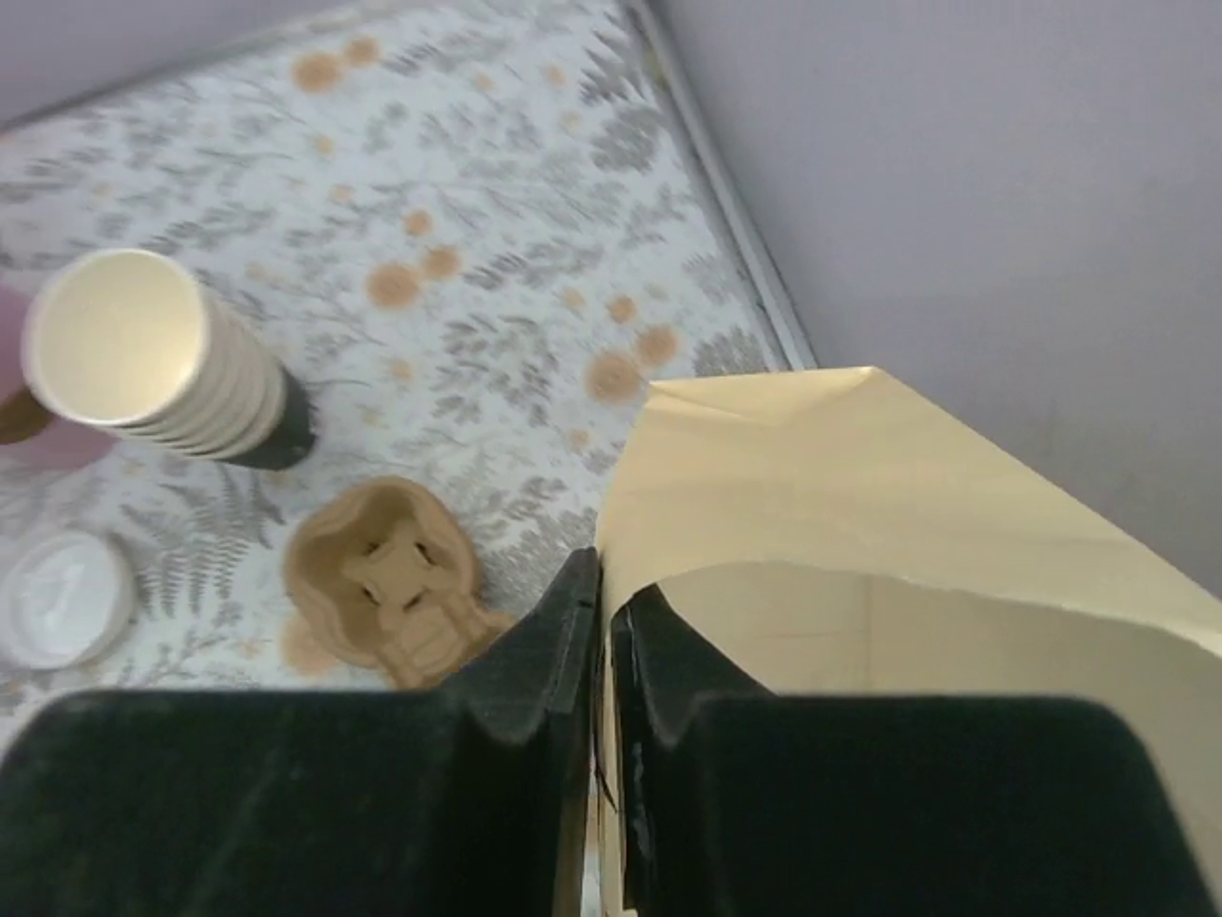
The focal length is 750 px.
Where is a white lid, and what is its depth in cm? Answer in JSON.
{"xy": [69, 591], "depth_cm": 51.0}
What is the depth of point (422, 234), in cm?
57.5
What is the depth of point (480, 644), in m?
0.46
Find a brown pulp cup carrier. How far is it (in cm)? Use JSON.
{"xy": [379, 568], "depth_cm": 49.5}
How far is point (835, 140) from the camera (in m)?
0.44
